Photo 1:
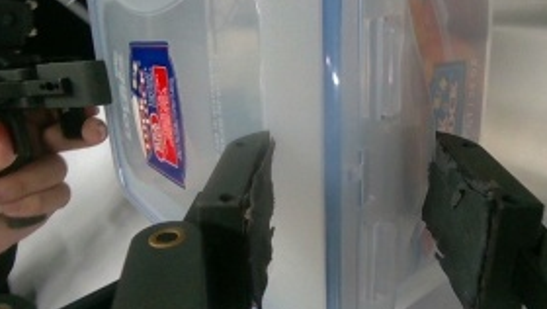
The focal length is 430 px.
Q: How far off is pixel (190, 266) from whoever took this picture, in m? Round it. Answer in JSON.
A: {"result_m": 0.06}
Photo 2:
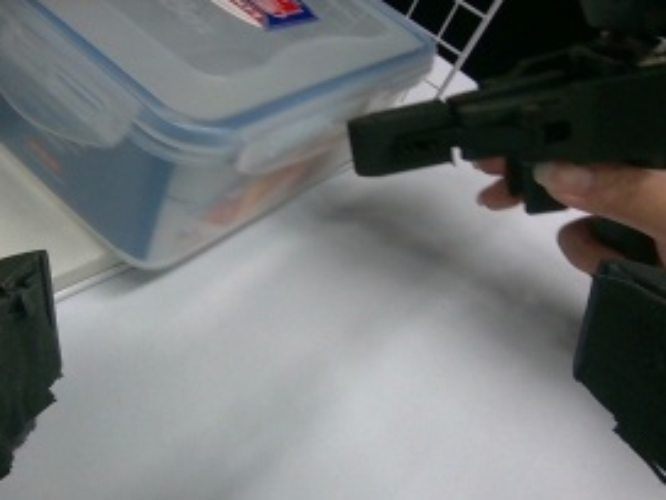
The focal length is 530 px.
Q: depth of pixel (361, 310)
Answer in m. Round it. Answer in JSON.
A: {"result_m": 0.24}
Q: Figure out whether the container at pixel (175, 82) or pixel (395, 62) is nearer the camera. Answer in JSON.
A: {"result": "container at pixel (175, 82)"}
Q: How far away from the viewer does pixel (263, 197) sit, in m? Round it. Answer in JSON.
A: {"result_m": 0.23}
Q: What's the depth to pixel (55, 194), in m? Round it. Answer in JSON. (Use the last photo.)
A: {"result_m": 0.19}
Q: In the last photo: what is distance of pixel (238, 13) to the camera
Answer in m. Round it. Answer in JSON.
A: {"result_m": 0.20}
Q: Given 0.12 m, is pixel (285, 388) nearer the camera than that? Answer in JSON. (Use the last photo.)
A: {"result": false}
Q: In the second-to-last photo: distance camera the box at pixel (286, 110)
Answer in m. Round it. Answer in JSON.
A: {"result_m": 0.10}
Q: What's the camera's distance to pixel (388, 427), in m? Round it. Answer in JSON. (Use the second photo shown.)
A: {"result_m": 0.20}
